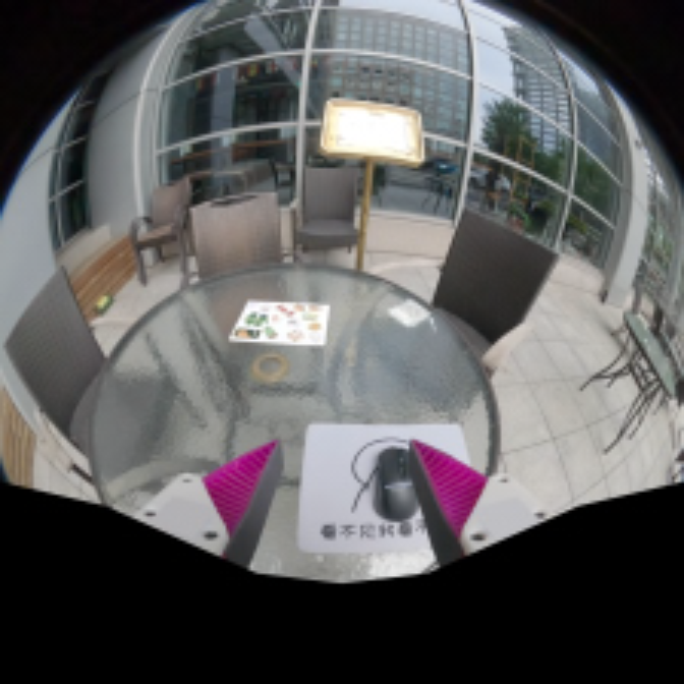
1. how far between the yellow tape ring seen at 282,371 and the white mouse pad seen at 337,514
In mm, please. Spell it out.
Two hundred eighty-seven millimetres
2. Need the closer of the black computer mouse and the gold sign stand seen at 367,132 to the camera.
The black computer mouse
